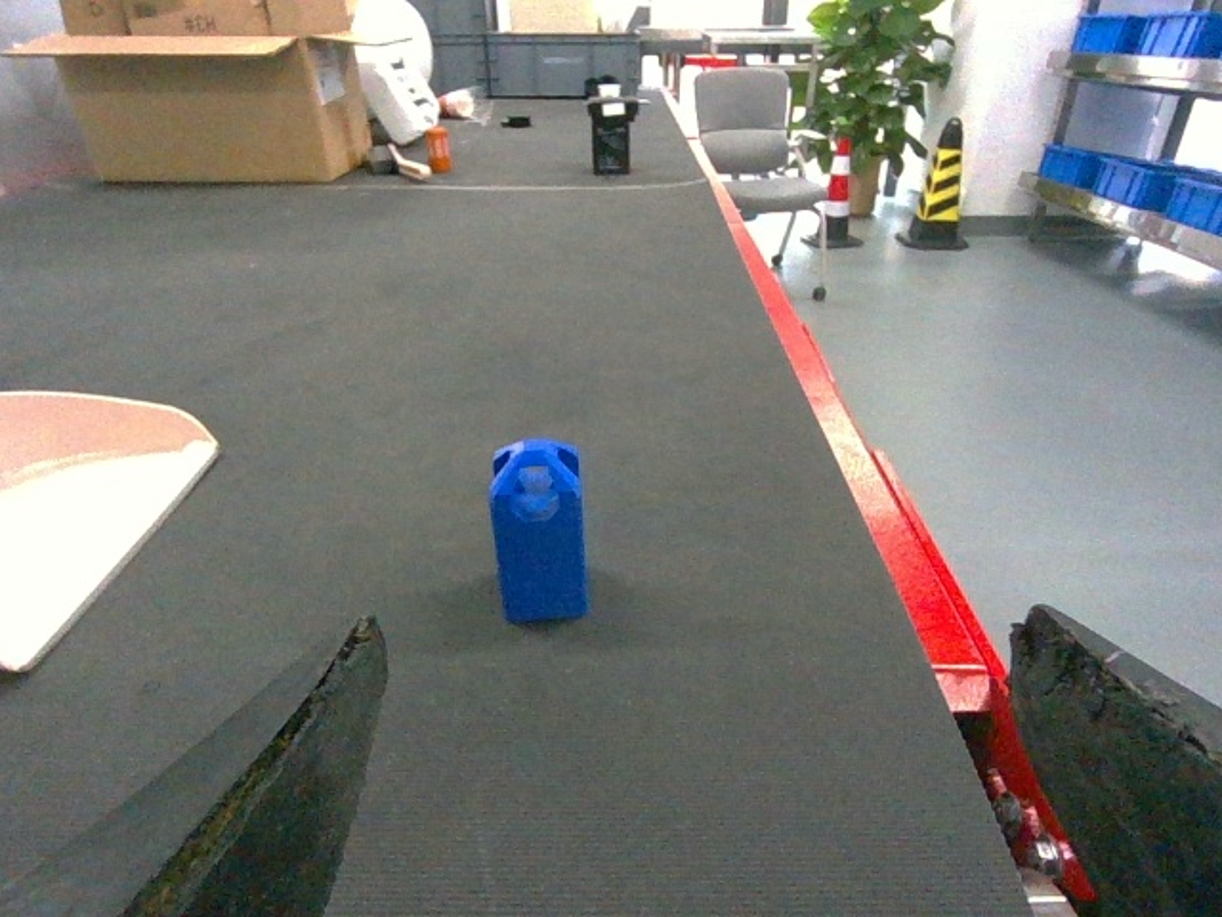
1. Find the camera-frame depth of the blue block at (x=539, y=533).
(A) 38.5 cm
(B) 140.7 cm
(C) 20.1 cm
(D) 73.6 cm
A
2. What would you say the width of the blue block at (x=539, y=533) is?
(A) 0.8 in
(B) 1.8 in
B
